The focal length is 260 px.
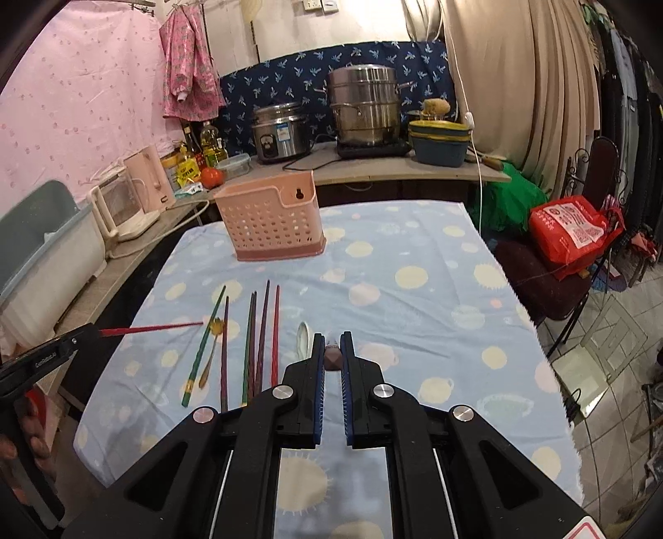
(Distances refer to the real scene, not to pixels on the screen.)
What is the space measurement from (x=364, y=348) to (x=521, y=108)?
1.295 m

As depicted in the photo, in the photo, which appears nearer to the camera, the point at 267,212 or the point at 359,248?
the point at 267,212

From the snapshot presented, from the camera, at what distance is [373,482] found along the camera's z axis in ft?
0.600

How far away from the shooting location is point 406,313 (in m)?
0.341

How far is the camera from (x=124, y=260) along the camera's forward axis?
502 mm

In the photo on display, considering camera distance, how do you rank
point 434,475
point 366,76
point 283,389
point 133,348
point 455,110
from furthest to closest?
point 455,110 → point 366,76 → point 133,348 → point 283,389 → point 434,475

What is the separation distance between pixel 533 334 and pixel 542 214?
779 millimetres

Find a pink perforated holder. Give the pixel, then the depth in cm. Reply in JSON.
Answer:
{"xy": [270, 222], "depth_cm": 44.5}

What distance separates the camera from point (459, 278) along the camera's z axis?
1.235ft

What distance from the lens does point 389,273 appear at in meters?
0.412

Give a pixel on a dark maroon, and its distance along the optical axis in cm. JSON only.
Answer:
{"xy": [262, 331], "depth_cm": 35.1}

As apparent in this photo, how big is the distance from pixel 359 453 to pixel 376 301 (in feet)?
0.701

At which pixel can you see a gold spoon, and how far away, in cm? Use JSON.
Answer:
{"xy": [217, 327], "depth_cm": 36.3}

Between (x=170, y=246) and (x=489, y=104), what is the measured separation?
4.738 ft

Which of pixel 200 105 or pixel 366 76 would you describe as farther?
pixel 200 105

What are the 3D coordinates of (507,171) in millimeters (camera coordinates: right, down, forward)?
(761, -470, 862)

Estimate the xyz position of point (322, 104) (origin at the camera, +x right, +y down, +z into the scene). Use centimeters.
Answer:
(-5.5, -87.7, 108.0)

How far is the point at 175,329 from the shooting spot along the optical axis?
37.9 cm

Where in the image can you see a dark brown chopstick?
(333, 359)

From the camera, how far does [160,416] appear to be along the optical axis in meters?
0.251

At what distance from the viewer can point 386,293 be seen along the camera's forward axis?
1.235ft
